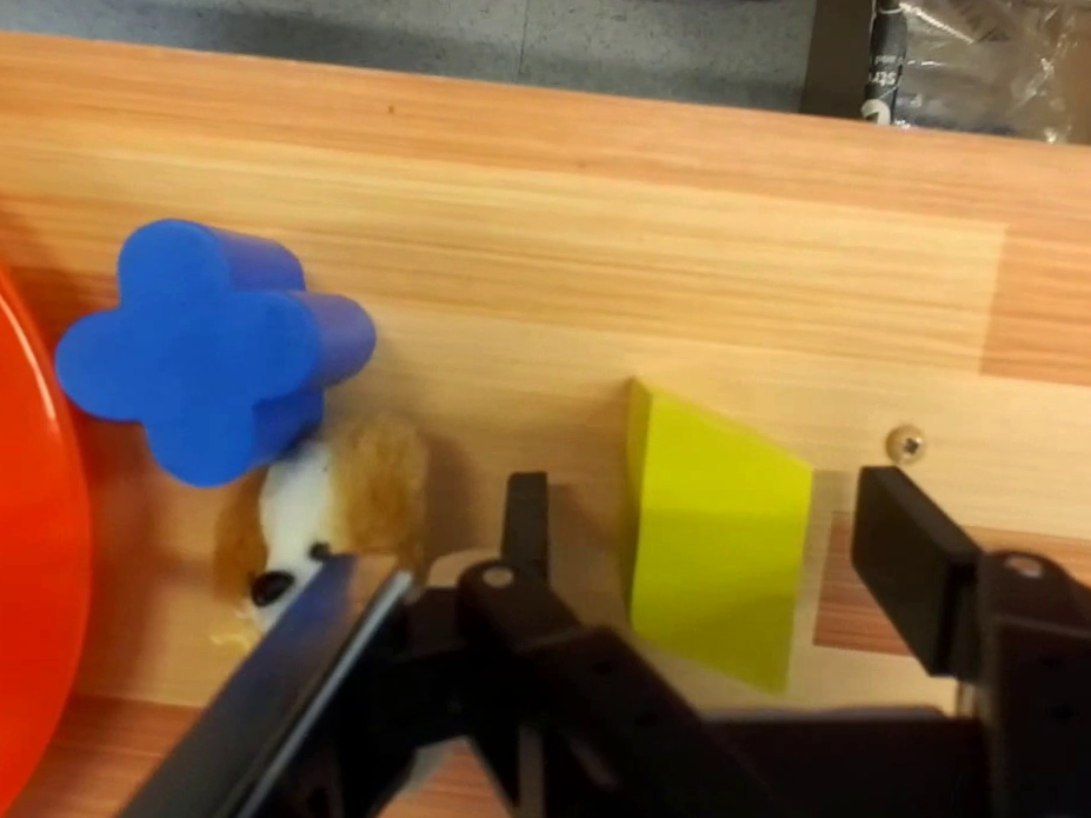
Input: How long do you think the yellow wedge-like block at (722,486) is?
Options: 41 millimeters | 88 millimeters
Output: 41 millimeters
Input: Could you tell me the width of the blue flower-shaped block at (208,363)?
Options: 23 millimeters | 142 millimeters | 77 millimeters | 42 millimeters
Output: 42 millimeters
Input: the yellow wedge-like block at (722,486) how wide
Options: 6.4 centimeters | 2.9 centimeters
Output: 2.9 centimeters
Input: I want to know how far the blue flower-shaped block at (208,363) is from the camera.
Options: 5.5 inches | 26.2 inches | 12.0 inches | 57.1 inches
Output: 5.5 inches
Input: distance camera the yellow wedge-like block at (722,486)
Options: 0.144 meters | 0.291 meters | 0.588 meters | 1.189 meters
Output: 0.144 meters
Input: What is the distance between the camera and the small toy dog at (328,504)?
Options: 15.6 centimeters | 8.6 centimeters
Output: 15.6 centimeters
